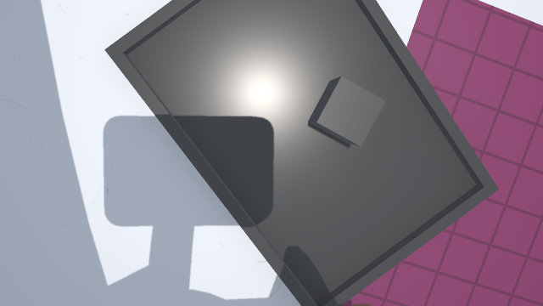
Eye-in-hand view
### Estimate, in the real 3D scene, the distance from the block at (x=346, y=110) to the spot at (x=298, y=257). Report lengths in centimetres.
10.6

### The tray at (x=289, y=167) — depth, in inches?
9.9

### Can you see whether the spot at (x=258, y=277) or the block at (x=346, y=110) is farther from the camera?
spot at (x=258, y=277)

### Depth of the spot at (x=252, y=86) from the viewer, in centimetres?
24.5

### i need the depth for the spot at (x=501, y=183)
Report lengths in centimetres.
26.7

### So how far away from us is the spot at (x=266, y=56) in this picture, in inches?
9.6

